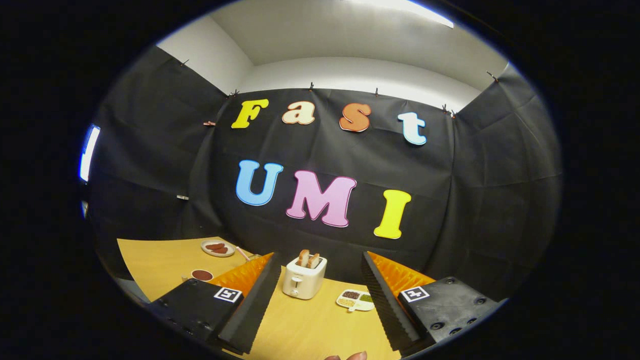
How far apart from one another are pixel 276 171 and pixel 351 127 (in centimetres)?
56.8

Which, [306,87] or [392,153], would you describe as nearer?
[392,153]

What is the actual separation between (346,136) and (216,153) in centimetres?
99.8

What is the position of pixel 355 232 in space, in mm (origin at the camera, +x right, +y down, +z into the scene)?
(183, 311, 801)

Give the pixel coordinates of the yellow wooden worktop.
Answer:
(309, 327)

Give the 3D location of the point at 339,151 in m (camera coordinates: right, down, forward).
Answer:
(0.113, -0.188, 0.949)

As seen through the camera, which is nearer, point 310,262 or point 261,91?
point 310,262

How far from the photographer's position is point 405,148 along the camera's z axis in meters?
0.89

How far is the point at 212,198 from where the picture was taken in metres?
1.05

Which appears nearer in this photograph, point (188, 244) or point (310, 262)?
point (310, 262)

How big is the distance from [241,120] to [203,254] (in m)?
1.14

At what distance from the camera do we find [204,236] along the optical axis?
1.00m

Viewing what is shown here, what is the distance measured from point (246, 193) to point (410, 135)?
43.90 inches

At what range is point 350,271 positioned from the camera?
74.8 centimetres

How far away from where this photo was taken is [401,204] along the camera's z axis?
80.3 cm

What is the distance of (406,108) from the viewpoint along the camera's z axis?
0.97 meters

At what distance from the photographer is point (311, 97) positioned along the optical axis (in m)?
1.14

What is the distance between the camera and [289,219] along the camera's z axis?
87.8 centimetres
